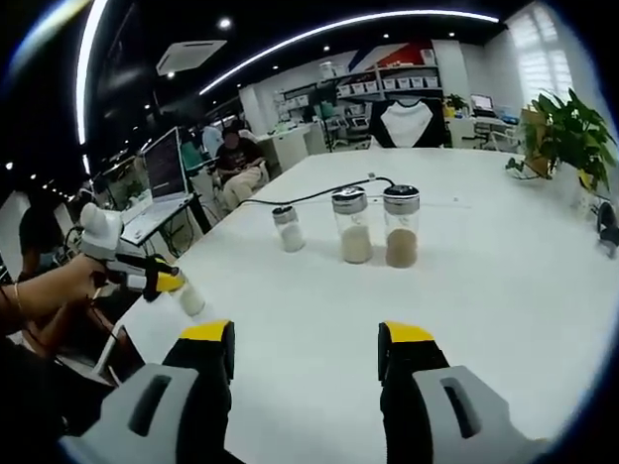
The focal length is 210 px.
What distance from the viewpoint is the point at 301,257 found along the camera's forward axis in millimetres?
407

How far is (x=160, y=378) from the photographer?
0.145 ft

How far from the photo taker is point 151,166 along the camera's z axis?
0.661 meters

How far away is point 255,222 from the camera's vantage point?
0.592 m

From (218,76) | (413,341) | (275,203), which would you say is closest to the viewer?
(413,341)

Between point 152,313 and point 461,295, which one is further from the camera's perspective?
point 152,313

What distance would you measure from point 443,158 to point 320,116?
324.0 centimetres

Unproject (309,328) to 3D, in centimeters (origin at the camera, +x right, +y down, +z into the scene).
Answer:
(0.0, 13.4, 26.7)

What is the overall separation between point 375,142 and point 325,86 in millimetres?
2825

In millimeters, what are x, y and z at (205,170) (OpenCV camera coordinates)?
(-1099, -659, 1957)

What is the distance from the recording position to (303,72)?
4388 mm

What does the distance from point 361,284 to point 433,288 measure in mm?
115

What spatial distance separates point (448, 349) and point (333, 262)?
0.801ft

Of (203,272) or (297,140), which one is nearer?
(203,272)

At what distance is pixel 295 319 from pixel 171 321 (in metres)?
0.262

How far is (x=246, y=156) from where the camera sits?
2.197 metres

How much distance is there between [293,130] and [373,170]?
10.204 ft

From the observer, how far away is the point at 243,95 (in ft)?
17.140

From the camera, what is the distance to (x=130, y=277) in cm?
21.3

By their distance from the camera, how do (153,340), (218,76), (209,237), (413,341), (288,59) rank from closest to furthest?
1. (413,341)
2. (153,340)
3. (209,237)
4. (218,76)
5. (288,59)

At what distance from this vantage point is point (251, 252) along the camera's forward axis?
463mm

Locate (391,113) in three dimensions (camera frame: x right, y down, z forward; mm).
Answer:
(474, -680, 996)

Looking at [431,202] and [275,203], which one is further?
[275,203]
